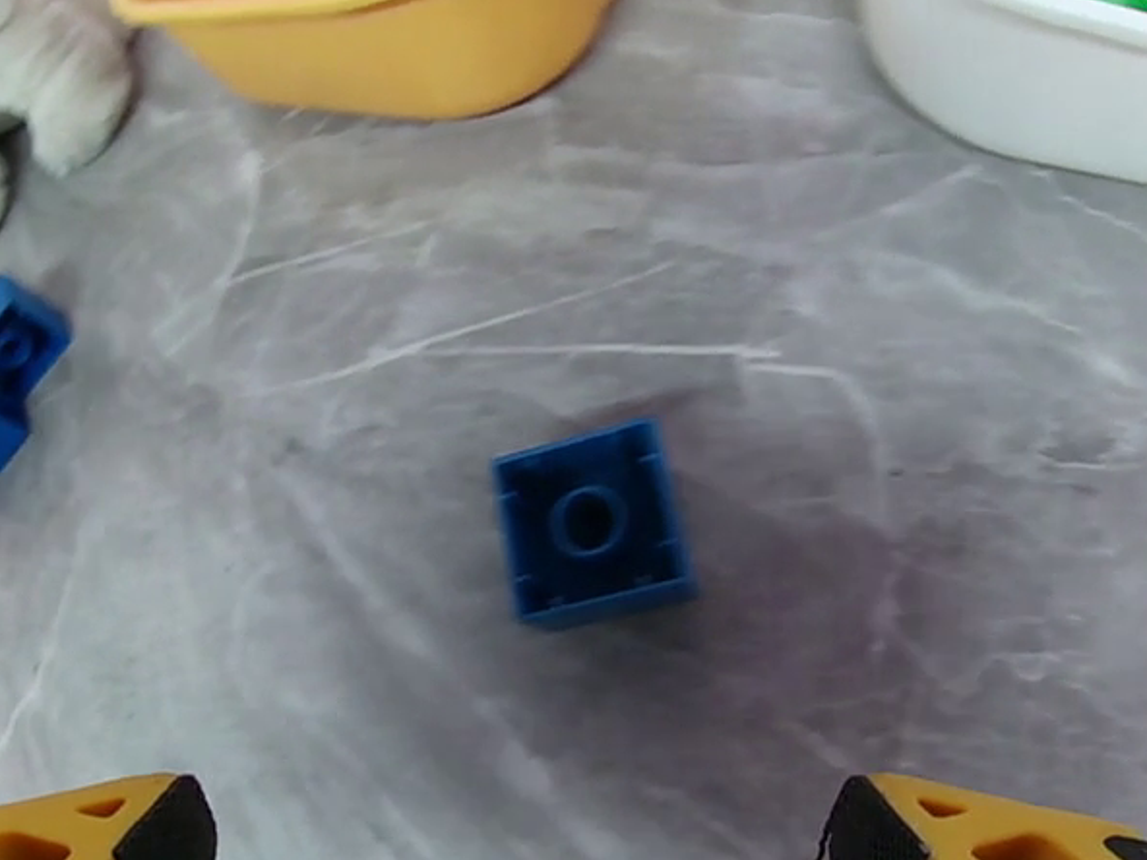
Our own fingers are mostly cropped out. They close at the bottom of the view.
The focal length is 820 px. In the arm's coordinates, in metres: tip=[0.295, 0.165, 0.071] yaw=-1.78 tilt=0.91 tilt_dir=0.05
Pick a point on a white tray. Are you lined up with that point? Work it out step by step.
White tray: at (1022, 68)
Going straight down, the gripper lands at: (632, 793)
Gap right in the image ≈ 0.100 m
Gap up in the image ≈ 0.123 m
Image right, in the arm's axes = (cos(yaw), sin(yaw)) = (cos(-1.78), sin(-1.78)) = (-0.208, -0.978)
Image up, in the arm's axes = (-sin(yaw), cos(yaw)) = (0.978, -0.208)
Move = gap right × image right + gap up × image up = 0.100 × (-0.208, -0.978) + 0.123 × (0.978, -0.208) = (0.099, -0.123) m
New position = tip + move = (0.295, 0.165) + (0.099, -0.123) = (0.394, 0.042) m
Length of the move = √(0.099² + (-0.123)²) = 0.158 m
Lined up (within 0.02 m)? 0.158 ≥ 0.02, so no
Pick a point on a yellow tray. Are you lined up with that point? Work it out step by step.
Yellow tray: at (462, 31)
Going straight down, the gripper lands at: (632, 793)
Gap right in the image ≈ -0.020 m
Gap up in the image ≈ 0.163 m
Image right, in the arm's axes = (cos(yaw), sin(yaw)) = (cos(-1.78), sin(-1.78)) = (-0.208, -0.978)
Image up, in the arm's axes = (-sin(yaw), cos(yaw)) = (0.978, -0.208)
Move = gap right × image right + gap up × image up = -0.020 × (-0.208, -0.978) + 0.163 × (0.978, -0.208) = (0.164, -0.014) m
New position = tip + move = (0.295, 0.165) + (0.164, -0.014) = (0.459, 0.151) m
Length of the move = √(0.164² + (-0.014)²) = 0.165 m
Lined up (within 0.02 m)? 0.165 ≥ 0.02, so no
